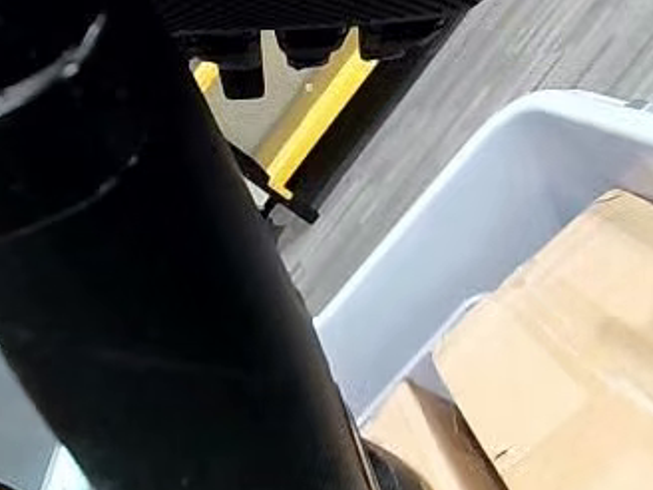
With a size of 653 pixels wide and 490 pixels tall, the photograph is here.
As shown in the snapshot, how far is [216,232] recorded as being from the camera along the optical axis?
2.69 inches

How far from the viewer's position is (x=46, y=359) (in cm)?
6.4

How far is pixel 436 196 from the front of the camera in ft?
1.58

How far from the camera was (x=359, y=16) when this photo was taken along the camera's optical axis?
77 mm

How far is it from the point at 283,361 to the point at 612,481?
0.32m

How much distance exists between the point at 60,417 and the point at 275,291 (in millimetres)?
30

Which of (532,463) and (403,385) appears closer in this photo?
(532,463)

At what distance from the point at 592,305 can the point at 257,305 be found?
378 mm

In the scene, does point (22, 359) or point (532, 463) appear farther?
point (532, 463)

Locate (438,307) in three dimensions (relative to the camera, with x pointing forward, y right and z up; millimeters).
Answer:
(504, 88, -48)

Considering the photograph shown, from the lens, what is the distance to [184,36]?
8.1cm

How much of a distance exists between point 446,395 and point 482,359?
66 mm

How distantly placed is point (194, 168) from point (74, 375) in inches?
1.05

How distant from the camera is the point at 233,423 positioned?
0.247 ft

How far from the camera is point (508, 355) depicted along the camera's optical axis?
16.94 inches

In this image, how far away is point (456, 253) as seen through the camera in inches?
19.40

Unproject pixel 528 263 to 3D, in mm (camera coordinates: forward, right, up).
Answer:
(464, 144, -12)

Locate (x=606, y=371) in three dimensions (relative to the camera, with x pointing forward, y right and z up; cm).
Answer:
(37.8, 15.7, -7.0)

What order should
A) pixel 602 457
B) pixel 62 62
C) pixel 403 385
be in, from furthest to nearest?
pixel 403 385, pixel 602 457, pixel 62 62

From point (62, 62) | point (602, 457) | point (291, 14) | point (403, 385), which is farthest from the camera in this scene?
point (403, 385)

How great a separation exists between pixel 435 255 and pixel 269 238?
426 mm

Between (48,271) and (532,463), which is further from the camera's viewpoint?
(532,463)

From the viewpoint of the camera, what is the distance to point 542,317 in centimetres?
43.0
